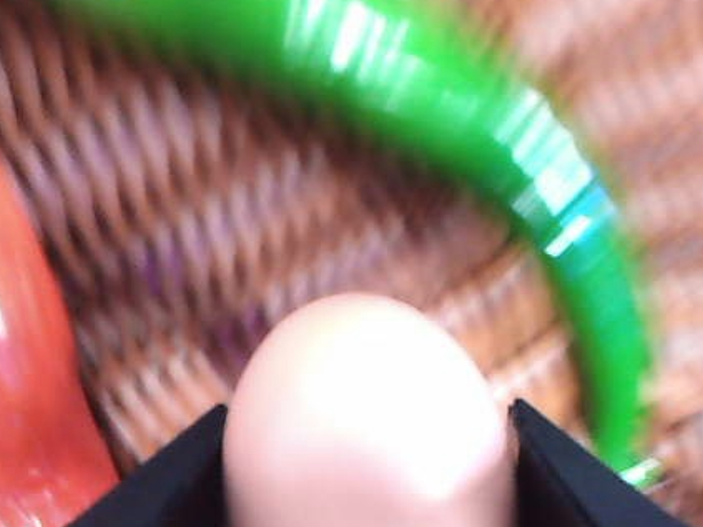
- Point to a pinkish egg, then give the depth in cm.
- column 369, row 466, 9 cm
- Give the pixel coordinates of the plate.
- No plate in view.
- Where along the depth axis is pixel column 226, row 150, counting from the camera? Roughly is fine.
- About 15 cm.
